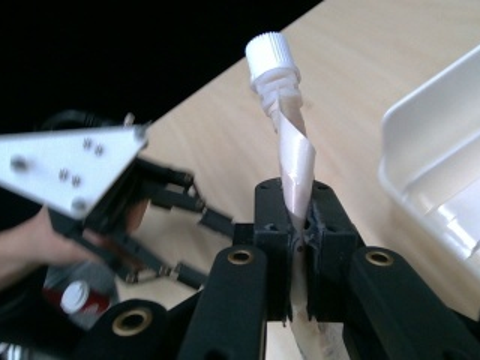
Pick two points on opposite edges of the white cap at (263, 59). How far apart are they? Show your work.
Actual size ≈ 1.8 cm
Edge pixels: (247, 63), (290, 55)
Size in the image = √((290 − 247)² + (63 − 55)²) = 44 px
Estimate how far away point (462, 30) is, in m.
0.350
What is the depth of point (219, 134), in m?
0.409
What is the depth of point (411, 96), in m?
0.215
